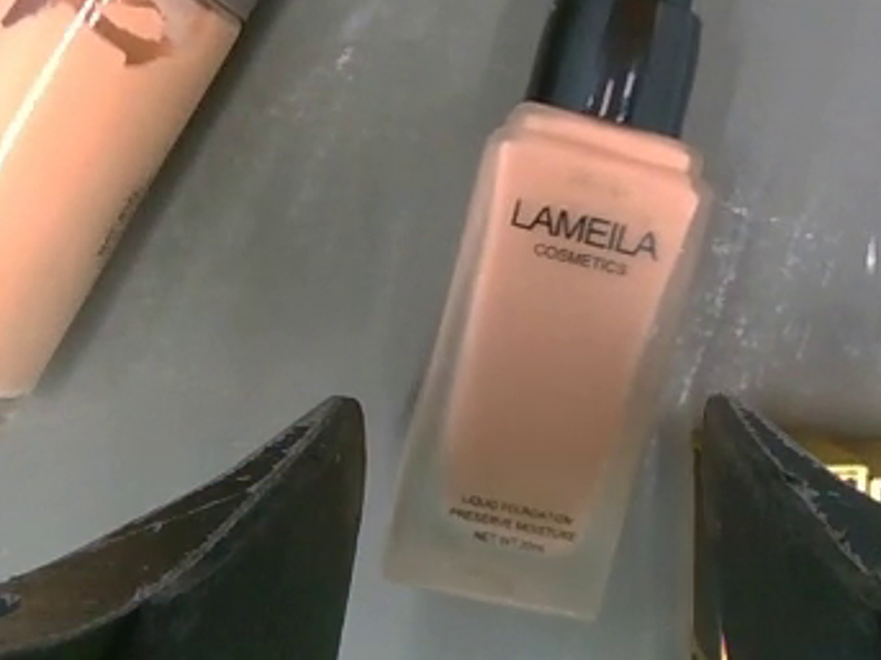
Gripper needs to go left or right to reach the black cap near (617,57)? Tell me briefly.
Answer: Right!
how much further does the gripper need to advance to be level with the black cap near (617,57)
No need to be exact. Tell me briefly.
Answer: Estimated 3 cm.
